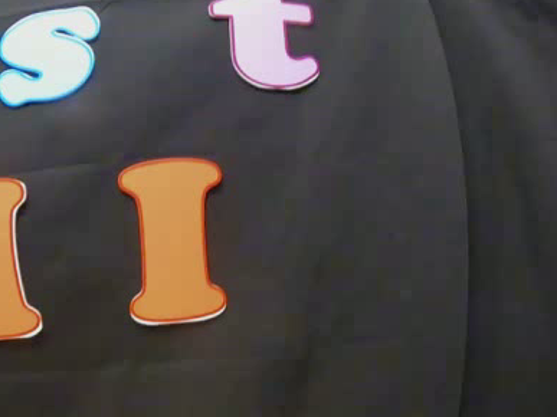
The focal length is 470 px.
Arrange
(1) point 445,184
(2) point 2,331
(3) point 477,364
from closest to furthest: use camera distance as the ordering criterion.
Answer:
(2) point 2,331 → (3) point 477,364 → (1) point 445,184

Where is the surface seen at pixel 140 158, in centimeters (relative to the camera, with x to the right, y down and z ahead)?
(-22.1, -10.1, 73.8)

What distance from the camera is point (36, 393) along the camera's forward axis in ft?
2.165

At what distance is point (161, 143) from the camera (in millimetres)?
748

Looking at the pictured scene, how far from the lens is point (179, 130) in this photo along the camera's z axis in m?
0.756

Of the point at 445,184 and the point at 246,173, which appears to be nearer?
the point at 246,173

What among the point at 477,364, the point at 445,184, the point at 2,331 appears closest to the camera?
the point at 2,331

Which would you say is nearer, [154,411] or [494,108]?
[154,411]

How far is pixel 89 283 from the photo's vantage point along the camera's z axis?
2.302 ft

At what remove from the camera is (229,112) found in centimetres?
77.7

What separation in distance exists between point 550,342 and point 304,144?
1.820 feet

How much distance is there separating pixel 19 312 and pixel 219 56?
0.602 meters

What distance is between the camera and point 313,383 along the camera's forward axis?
2.504 feet

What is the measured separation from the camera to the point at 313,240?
78.5 cm

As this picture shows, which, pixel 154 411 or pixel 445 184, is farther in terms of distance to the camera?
pixel 445 184

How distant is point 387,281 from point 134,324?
448 mm

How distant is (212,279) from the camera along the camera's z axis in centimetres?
74.4

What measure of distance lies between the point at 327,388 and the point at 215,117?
57.4 centimetres

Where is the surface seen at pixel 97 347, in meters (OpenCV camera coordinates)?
(-0.302, 0.249, 0.693)

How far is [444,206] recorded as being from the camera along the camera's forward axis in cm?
84.4

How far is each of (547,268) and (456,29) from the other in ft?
2.010

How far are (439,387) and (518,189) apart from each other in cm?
45.7

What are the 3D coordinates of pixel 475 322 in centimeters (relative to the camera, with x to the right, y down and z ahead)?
(37.5, 22.2, 79.5)
